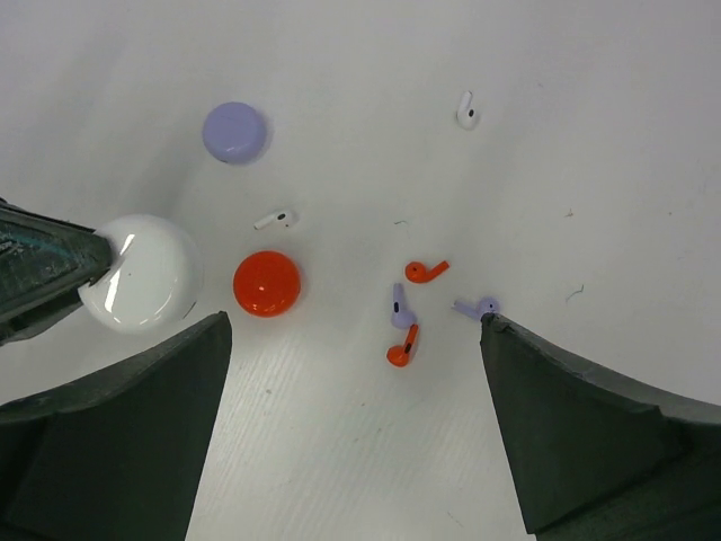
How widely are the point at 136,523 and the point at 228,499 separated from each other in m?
0.25

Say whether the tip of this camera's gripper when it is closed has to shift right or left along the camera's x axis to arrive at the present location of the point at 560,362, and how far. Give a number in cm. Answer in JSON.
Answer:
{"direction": "right", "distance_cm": 4.7}

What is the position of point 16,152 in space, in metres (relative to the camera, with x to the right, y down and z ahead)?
(-0.297, -0.103, 0.375)

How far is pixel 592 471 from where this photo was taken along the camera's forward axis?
0.08 meters

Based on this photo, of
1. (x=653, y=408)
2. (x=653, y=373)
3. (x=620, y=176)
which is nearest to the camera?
(x=653, y=408)

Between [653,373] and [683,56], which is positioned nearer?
[653,373]

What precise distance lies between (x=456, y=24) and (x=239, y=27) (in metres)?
0.19

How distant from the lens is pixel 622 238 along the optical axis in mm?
318

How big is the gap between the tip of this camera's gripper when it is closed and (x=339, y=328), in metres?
0.18

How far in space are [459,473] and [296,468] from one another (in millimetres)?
113

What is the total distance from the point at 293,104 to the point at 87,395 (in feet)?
1.06

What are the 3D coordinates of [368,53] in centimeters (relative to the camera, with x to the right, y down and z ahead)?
(0.7, -18.1, 36.3)

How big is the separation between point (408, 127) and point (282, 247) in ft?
0.45

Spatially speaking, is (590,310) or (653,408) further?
(590,310)

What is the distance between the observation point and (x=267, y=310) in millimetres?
313

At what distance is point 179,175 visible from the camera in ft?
1.17

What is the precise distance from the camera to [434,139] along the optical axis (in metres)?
0.34

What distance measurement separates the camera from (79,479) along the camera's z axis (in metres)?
0.07

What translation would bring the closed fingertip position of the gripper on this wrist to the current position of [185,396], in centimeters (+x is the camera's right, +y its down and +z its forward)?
(-4.2, 1.4, -4.0)

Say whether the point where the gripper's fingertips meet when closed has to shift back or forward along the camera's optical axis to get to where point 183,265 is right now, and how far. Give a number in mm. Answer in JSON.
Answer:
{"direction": "forward", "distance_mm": 24}

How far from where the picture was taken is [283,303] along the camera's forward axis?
0.31m

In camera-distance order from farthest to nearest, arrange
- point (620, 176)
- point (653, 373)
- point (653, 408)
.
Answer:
1. point (620, 176)
2. point (653, 373)
3. point (653, 408)

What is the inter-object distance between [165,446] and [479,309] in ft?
0.82

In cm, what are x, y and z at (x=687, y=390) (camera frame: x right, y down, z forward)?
(22.2, 8.0, 29.5)

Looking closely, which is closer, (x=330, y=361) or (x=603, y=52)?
(x=330, y=361)

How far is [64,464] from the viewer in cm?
6.5

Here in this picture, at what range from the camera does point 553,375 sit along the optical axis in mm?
94
